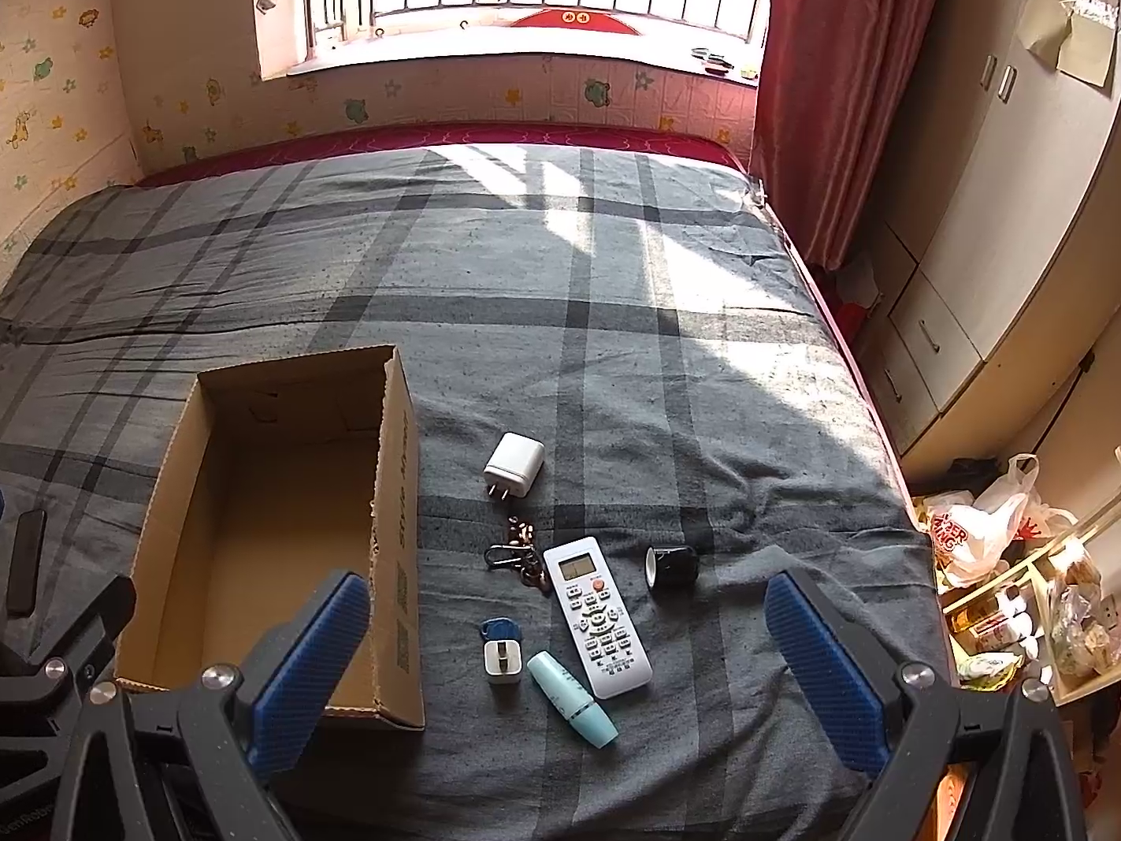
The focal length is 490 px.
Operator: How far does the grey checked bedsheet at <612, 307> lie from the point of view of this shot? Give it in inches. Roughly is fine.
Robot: approx. 24 inches
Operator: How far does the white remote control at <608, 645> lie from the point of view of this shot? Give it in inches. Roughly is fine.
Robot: approx. 14 inches
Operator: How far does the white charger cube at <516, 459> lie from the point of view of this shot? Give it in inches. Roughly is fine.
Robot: approx. 17 inches
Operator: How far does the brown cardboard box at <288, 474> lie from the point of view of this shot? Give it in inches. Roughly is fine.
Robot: approx. 17 inches
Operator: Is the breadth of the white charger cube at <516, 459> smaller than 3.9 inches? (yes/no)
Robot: yes
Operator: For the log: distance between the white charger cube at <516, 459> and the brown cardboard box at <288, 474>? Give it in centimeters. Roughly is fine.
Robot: approx. 24 centimeters
